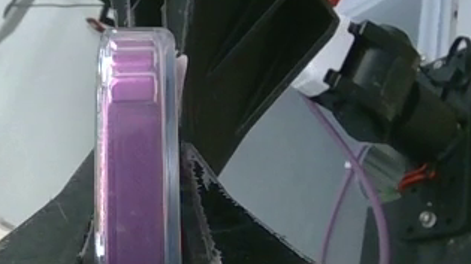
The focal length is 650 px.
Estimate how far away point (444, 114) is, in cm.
57.4
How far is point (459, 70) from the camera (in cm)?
62.1
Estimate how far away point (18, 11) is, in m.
1.385
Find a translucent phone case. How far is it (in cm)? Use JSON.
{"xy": [139, 199], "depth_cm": 8.4}
